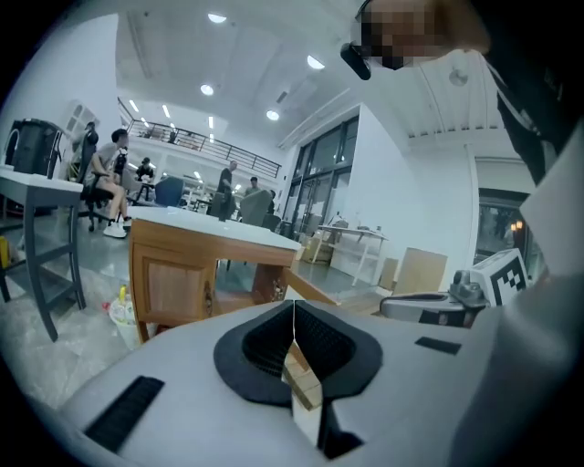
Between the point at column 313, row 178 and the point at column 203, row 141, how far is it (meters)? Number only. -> 4.67
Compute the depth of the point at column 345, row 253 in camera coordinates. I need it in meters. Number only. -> 2.48
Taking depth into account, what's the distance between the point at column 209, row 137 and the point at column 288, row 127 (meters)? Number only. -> 3.33
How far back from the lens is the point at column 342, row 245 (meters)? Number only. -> 2.54
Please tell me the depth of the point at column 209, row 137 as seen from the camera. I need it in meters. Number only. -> 4.49
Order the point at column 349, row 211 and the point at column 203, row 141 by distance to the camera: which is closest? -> point at column 349, row 211
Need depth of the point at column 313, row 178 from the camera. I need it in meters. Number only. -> 4.56
